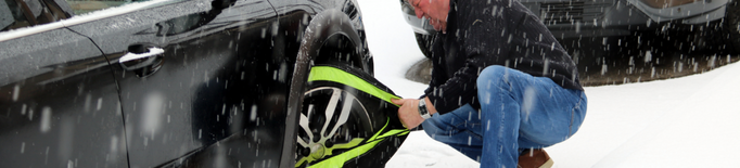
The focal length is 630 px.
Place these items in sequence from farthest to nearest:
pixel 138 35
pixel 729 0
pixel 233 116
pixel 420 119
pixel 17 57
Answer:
pixel 729 0
pixel 420 119
pixel 233 116
pixel 138 35
pixel 17 57

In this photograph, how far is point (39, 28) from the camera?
152 cm

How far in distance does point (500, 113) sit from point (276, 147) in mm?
841

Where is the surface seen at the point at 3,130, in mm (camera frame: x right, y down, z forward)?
(-760, 97, 1302)

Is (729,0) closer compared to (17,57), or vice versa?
(17,57)

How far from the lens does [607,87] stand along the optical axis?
4574mm

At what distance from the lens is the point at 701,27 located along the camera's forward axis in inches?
204

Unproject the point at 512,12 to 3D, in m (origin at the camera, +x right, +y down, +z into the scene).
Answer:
(0.56, -0.28, 2.47)

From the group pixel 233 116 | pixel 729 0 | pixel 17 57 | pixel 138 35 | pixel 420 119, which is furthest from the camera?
pixel 729 0

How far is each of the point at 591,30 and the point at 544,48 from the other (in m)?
2.27

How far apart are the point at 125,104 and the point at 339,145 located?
1.15 metres

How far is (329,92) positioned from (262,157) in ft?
1.70

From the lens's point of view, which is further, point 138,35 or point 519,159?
point 519,159

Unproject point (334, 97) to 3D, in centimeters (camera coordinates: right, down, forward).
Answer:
(-14, 5, 254)

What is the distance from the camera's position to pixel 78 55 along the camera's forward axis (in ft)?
4.89

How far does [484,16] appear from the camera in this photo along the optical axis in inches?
93.4

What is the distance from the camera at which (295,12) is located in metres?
2.40

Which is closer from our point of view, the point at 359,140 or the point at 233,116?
the point at 233,116

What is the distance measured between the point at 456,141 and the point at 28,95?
1810mm

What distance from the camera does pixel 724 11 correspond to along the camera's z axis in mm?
4898

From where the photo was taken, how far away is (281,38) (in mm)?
2281

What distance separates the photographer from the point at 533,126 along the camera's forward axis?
245 cm

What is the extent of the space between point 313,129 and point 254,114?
1.49 ft
